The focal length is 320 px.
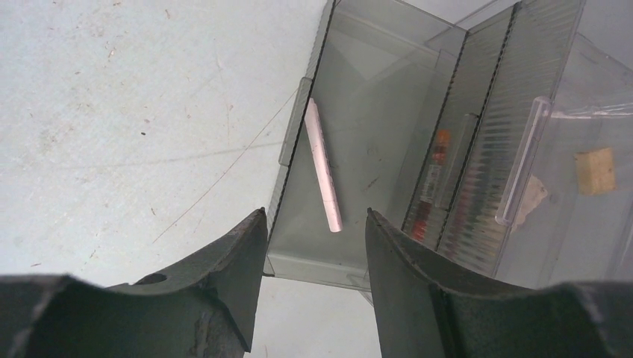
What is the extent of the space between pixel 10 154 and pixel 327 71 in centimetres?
26.3

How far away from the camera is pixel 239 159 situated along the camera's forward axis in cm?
28.6

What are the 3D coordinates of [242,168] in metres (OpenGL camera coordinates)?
(-0.069, 0.009, -0.288)

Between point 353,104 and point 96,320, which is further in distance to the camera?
point 353,104

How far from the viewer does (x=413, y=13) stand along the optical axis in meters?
0.316

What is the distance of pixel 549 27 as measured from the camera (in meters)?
0.185

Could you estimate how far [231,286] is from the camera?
87 mm

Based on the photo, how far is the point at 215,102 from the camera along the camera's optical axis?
278 millimetres

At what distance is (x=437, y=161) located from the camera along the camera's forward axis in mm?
257

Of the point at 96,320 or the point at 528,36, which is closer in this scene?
the point at 96,320

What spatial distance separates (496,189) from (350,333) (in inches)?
8.67

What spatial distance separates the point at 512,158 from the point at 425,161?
0.297ft

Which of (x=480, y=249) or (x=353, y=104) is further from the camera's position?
(x=353, y=104)

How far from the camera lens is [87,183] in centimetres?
25.8

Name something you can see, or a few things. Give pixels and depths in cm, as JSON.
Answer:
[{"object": "pink marker", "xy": [323, 165], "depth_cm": 29.1}, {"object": "pulled-out grey drawer", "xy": [373, 134], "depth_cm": 31.5}]

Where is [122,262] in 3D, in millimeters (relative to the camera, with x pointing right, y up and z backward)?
(-166, -70, -269)

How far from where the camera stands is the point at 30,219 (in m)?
0.250

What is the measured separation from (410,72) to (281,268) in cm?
22.6
